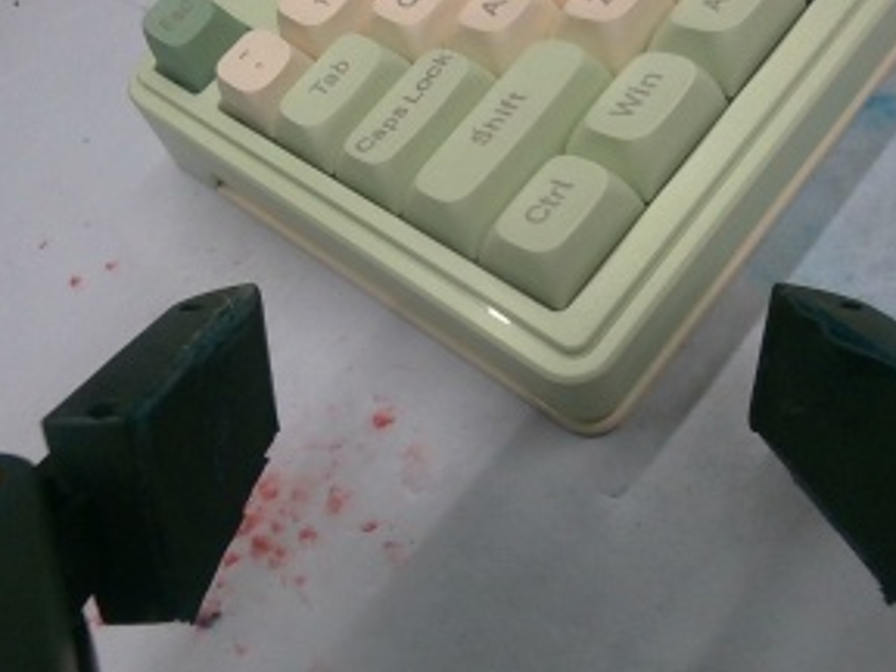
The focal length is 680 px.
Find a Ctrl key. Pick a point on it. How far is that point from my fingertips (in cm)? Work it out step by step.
Where the fingertips would meet: pixel (509, 341), depth ≈ 10.8 cm
Ctrl key: pixel (561, 210), depth ≈ 10.4 cm
Ahead = object depth - fingertip depth = 10.4 - 10.8 = -0.4 cm
Right of the fingertips ≈ 0.8 cm
Down from the fingertips ≈ -2.0 cm
Straight-line distance = sqrt(ahead^2 + right^2 + down^2) = sqrt((-0.4)^2 + 0.8^2 + (-2.0)^2) = 2.2 cm
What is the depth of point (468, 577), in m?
0.12
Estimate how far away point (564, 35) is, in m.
0.12
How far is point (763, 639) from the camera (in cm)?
9.8
